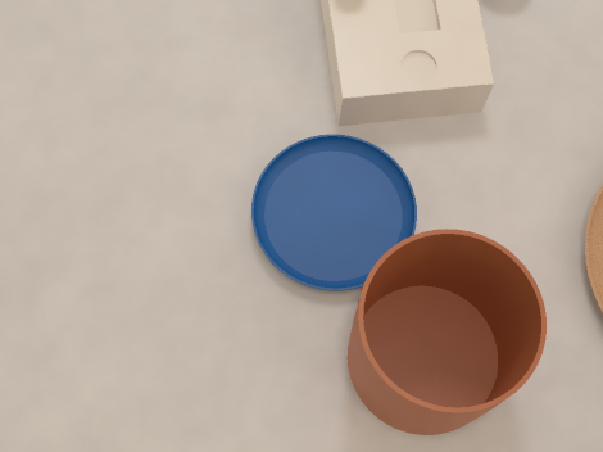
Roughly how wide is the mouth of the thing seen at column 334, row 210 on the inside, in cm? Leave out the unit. 14
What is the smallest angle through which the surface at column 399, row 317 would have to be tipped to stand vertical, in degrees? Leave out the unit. 90
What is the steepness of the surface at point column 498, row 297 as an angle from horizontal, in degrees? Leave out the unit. 89
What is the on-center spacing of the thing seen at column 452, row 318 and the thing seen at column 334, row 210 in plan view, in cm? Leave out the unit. 15
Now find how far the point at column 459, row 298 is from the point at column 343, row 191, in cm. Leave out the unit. 14
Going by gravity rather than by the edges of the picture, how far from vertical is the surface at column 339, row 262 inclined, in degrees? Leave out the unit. 90
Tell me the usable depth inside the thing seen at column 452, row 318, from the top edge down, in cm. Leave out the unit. 14
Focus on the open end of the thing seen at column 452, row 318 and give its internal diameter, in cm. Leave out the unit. 13
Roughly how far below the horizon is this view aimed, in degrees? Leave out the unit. 71
